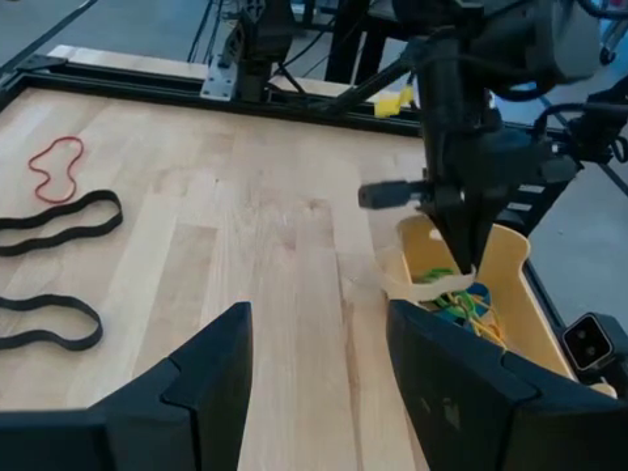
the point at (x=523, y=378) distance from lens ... 0.07m
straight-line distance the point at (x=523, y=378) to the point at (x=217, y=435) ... 0.05m
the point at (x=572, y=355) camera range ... 0.43m
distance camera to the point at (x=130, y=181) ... 0.52m
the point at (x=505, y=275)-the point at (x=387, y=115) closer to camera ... the point at (x=505, y=275)
